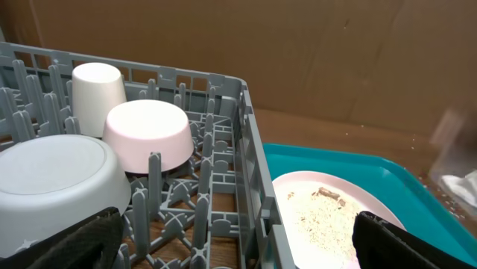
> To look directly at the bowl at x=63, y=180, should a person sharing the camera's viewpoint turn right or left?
left
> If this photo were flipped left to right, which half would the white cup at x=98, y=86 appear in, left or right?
right
